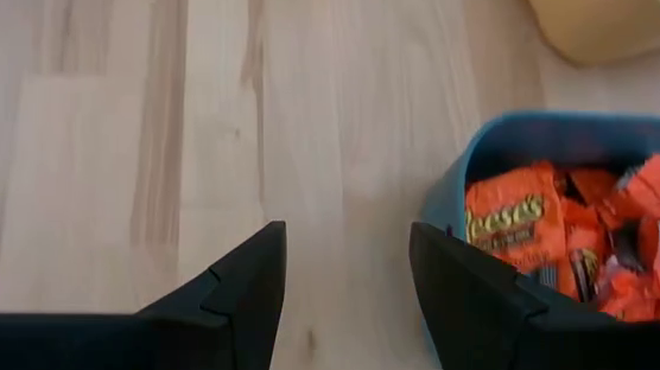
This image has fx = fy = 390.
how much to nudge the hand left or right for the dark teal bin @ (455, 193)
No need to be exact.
Right: 47 millimetres

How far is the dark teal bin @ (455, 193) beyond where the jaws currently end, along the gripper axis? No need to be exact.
48 millimetres

